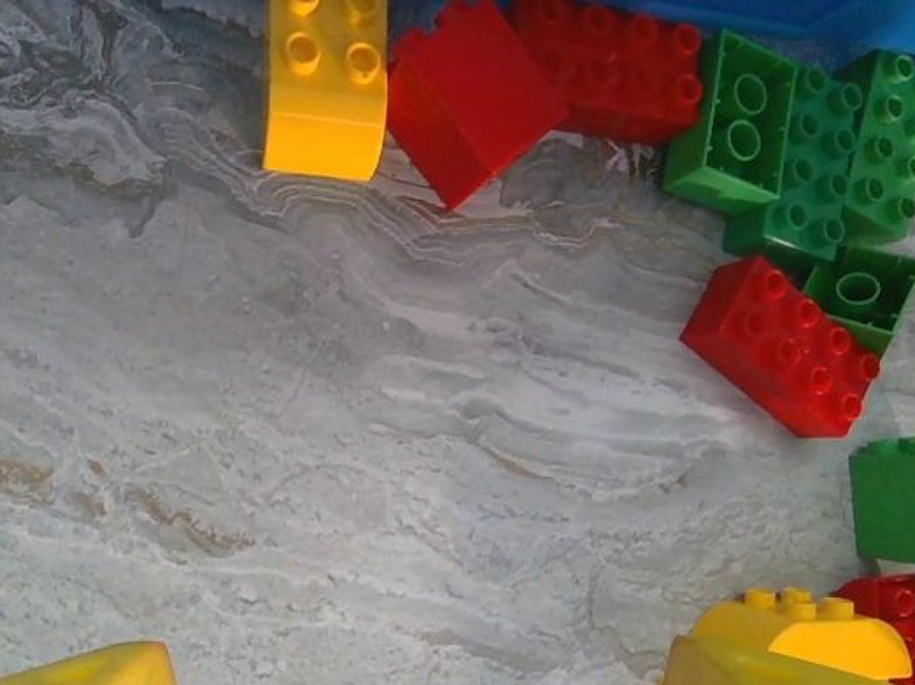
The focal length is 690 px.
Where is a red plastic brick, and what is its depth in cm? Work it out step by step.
Pixel: (474, 100)
Edge pixels: (400, 143), (525, 50)
Size in pixels = sqrt((525 - 400)**2 + (143 - 50)**2) = 156 px
Real size ~ 4.3 cm
Depth = focal length * real size / size in pixels = 690 * 4.3 / 156 = 19.0 cm
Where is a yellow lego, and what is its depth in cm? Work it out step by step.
Pixel: (325, 123)
Edge pixels: (270, 86), (386, 91)
Size in pixels = sqrt((386 - 270)**2 + (91 - 86)**2) = 116 px
Real size ~ 3.1 cm
Depth = focal length * real size / size in pixels = 690 * 3.1 / 116 = 18.4 cm
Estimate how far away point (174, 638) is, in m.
0.183
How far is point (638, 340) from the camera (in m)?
0.231
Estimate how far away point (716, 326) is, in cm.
22.3
